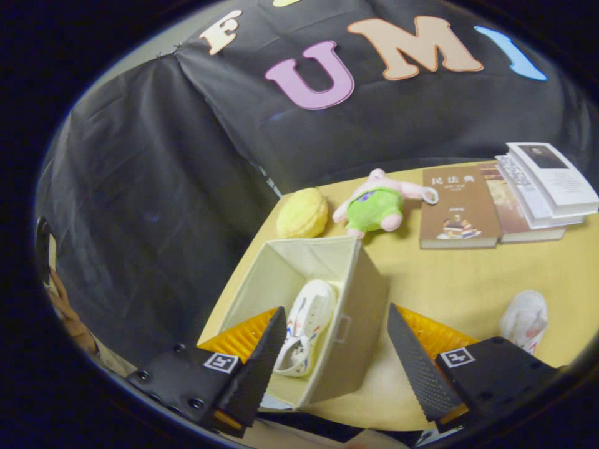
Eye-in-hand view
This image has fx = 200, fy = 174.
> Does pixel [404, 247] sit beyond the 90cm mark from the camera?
No
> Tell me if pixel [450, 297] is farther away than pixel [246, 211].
No
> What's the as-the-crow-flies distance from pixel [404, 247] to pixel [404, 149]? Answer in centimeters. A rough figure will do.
49cm
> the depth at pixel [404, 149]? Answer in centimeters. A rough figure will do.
65cm
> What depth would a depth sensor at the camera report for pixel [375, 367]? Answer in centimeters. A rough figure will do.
24cm
